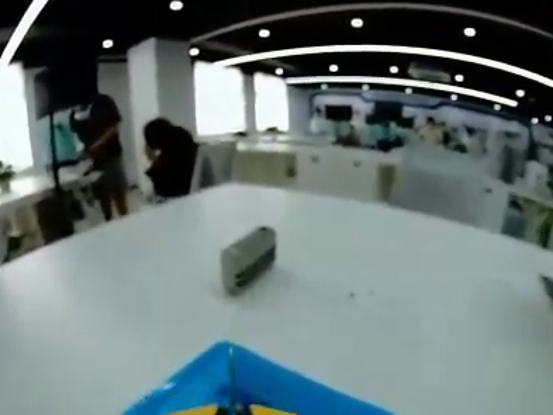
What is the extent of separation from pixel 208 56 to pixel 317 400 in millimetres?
5832

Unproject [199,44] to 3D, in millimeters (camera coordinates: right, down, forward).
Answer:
(-1147, -2774, 4321)

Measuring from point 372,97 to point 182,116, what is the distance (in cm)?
371.0

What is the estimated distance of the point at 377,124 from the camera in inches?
214.10

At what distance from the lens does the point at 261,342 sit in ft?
1.04

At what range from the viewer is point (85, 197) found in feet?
6.52

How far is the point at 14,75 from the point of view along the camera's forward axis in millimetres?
2680

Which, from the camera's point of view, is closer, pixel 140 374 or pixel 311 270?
pixel 140 374

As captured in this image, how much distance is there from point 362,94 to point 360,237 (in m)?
5.76

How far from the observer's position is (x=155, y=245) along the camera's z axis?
587 millimetres

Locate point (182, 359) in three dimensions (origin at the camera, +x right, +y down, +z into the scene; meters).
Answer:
(-0.100, 0.164, 0.280)

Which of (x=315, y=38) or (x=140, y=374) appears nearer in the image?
(x=140, y=374)

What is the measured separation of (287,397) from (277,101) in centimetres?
652.1

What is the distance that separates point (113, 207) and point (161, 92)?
2041 millimetres

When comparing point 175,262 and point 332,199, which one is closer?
point 175,262

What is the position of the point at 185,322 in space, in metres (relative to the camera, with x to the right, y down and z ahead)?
(-0.115, 0.146, 0.345)

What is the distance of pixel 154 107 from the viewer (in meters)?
3.70

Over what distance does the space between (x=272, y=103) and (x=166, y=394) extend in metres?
6.46

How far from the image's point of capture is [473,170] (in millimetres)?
1382

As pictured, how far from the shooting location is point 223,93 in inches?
217.38

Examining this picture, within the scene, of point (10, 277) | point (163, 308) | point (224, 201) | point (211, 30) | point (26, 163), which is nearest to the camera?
point (163, 308)

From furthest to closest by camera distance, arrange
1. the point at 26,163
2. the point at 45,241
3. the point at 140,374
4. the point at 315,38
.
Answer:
1. the point at 315,38
2. the point at 26,163
3. the point at 45,241
4. the point at 140,374

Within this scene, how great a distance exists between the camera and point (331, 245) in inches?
23.69
